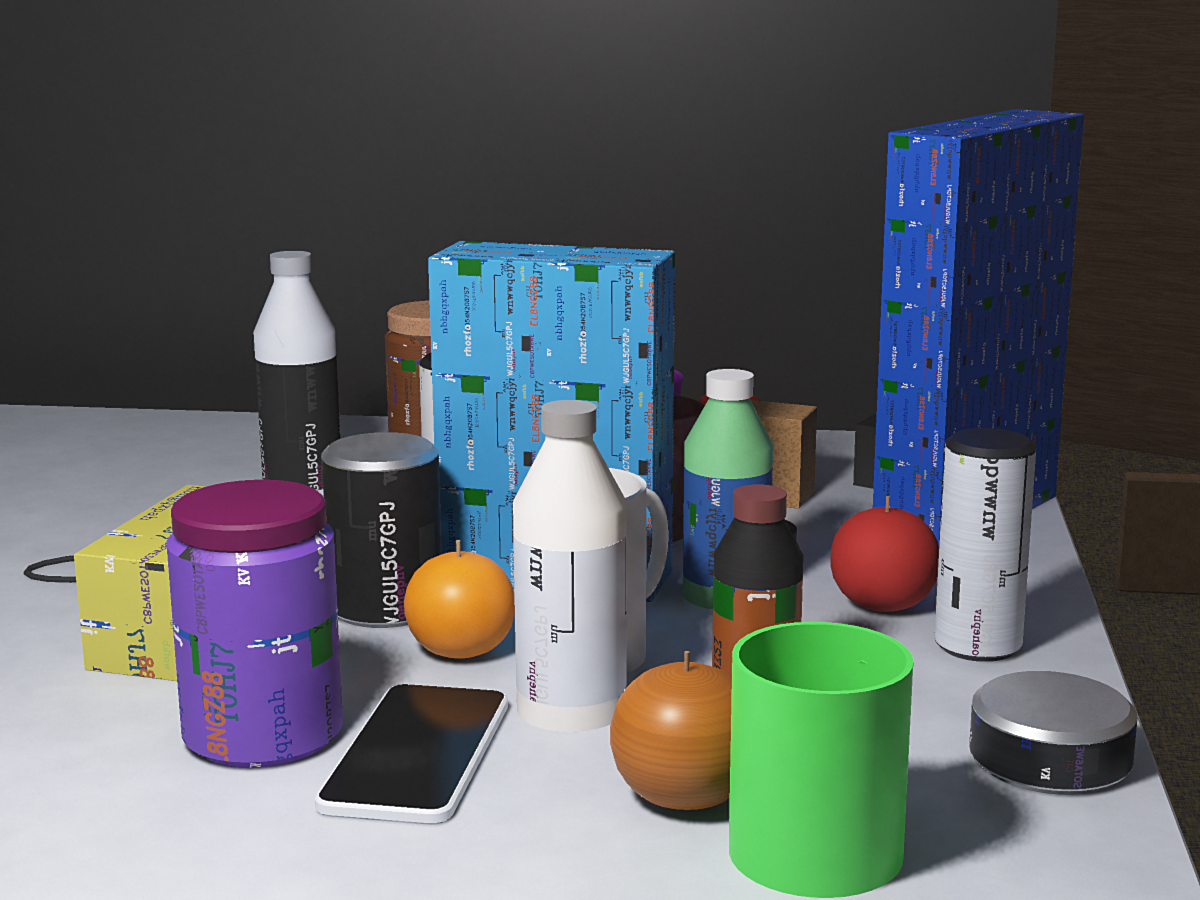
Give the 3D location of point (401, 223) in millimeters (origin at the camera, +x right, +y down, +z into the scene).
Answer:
(-187, -213, 1696)

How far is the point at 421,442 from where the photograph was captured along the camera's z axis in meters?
1.150

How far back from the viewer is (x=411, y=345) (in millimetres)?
1347

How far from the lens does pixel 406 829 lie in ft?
2.928

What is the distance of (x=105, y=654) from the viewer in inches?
42.19

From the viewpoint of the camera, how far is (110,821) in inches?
35.49

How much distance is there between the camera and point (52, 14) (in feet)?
5.510

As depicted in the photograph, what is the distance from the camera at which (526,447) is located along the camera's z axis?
3.848 feet

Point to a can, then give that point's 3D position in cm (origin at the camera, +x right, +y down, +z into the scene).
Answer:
(380, 521), at (-13.6, 4.4, 111.6)

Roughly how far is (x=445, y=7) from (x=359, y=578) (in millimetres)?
697

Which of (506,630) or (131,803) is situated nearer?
(131,803)

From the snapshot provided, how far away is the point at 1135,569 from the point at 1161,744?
58.7 centimetres

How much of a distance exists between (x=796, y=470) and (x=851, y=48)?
1.482ft

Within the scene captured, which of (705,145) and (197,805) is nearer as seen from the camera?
(197,805)

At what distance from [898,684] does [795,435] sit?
54.6cm

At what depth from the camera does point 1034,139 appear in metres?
1.249

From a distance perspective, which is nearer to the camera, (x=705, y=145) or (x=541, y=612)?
(x=541, y=612)

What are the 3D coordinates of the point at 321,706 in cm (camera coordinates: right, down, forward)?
(-14.9, 13.7, 96.2)
